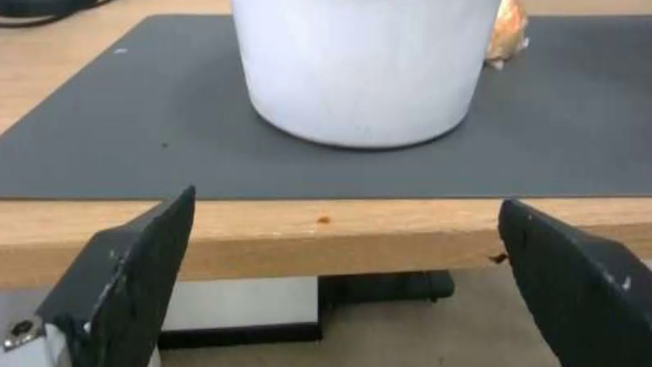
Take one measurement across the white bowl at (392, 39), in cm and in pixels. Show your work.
Physical size ≈ 17.1 cm
Edge pixels: (237, 35), (487, 42)
Apparent size = sqrt((487 - 237)^2 + (42 - 35)^2) = 250 px
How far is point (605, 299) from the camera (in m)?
0.086
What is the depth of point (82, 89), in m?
0.365
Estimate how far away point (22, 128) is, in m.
0.306
